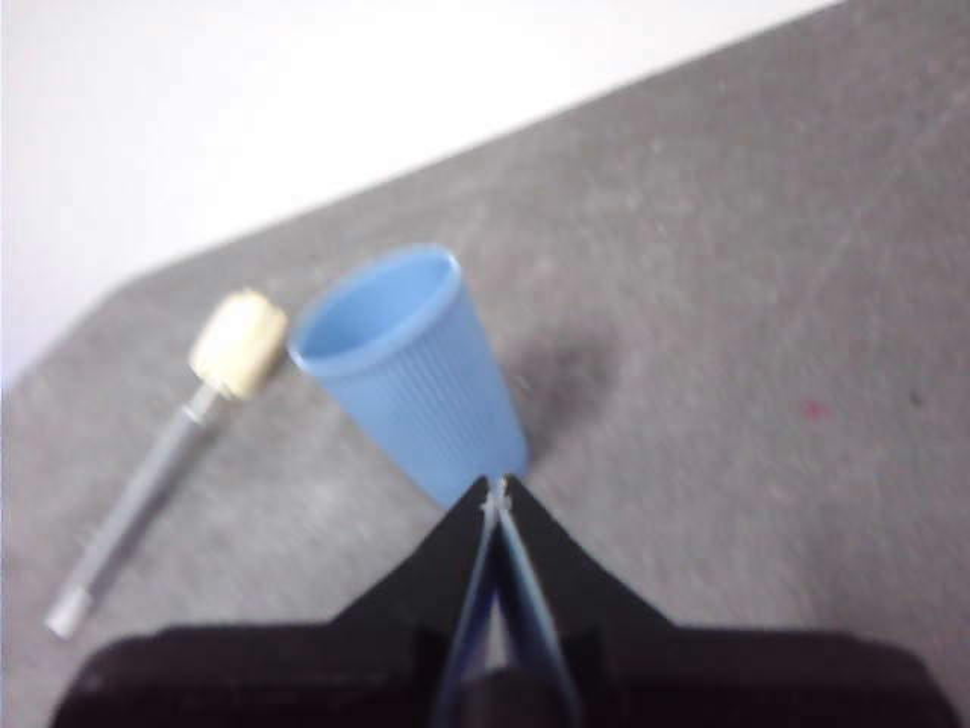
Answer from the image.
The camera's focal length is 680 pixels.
Aligning the TCP with the cup at x=391, y=342 requires a shift to the left.
For the fingertips to be even with the cup at x=391, y=342, the arm must advance 139 mm.
